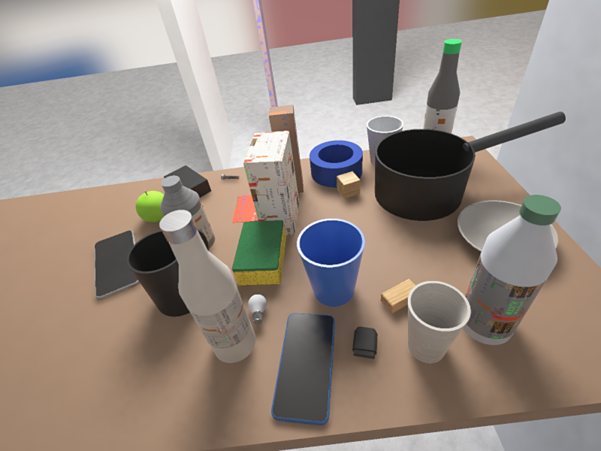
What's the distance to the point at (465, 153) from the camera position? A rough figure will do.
617 millimetres.
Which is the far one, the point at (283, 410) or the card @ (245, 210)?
The card @ (245, 210).
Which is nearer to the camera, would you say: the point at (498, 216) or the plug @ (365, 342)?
The plug @ (365, 342).
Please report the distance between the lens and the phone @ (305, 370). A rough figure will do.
422 millimetres.
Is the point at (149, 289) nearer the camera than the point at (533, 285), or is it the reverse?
The point at (533, 285).
